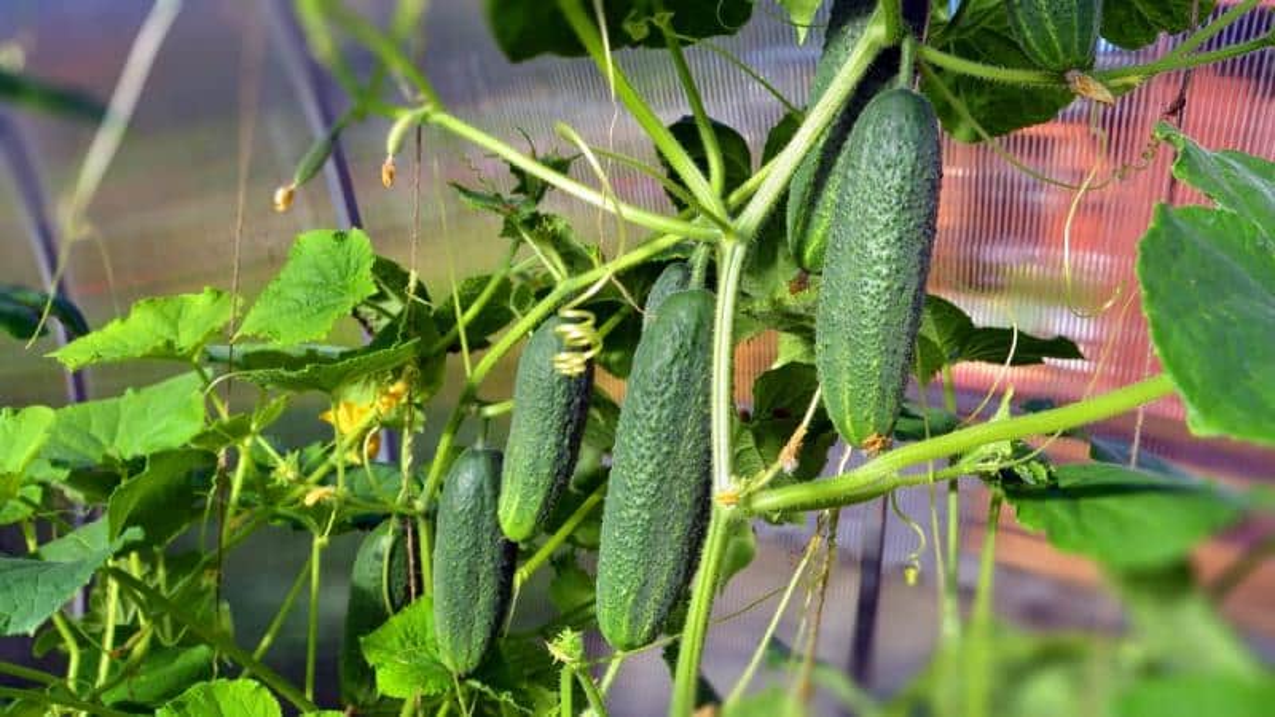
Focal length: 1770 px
The maximum extent of the hanging cucumber at (878, 263) is roughly 104mm.
In reality, the cucumber with bumpy skin at (659, 474) is 29mm wide.
The green stem at (952, 445) is at a depth of 510mm.
